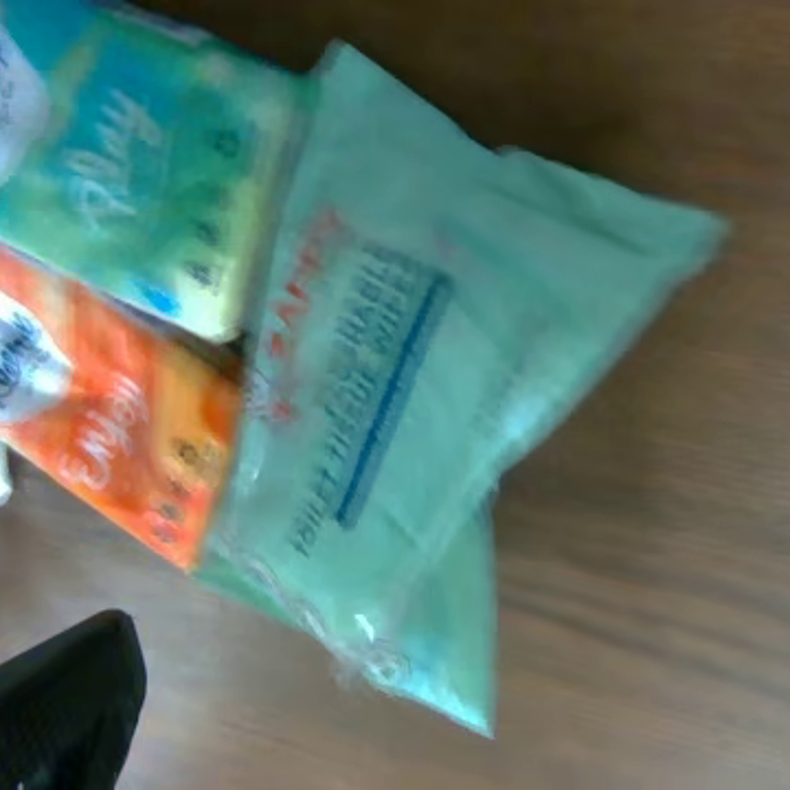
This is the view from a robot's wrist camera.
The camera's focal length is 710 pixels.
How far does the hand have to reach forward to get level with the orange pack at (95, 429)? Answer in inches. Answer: 2.9 inches from the fingertips.
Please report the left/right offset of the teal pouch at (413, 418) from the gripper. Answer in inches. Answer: Around 0.6 inches left.
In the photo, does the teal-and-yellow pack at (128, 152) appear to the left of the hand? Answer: yes
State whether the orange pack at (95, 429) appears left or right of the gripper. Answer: It's left for the orange pack at (95, 429).
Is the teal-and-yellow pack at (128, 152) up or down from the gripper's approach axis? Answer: Shift up.
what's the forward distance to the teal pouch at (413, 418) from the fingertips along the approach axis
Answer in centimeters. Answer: 4.2 centimeters more.
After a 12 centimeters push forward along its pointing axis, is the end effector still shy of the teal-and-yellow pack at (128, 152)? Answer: no
